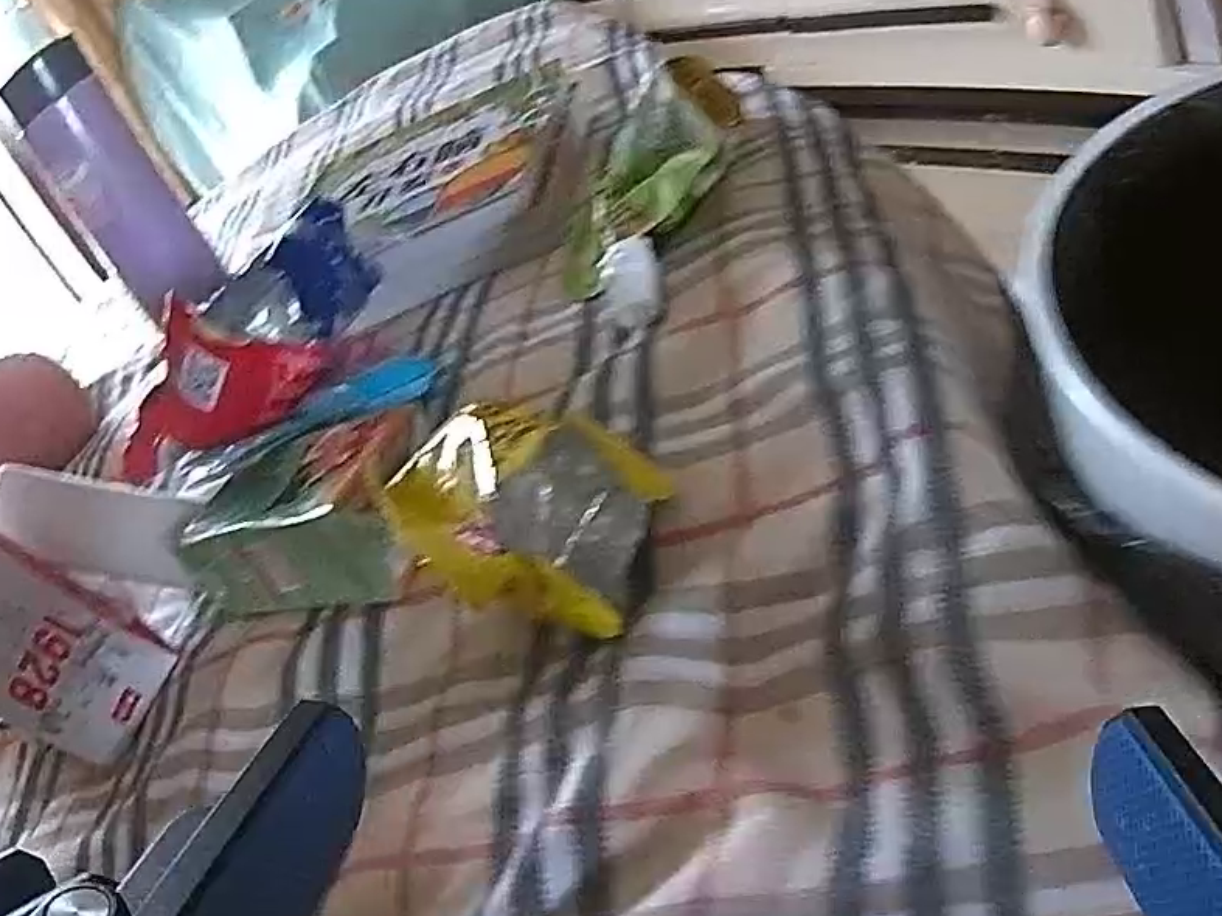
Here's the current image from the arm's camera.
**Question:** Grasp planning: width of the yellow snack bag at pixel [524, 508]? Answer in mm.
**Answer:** Approximately 59 mm

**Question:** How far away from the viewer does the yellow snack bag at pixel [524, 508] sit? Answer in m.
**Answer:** Approximately 0.191 m

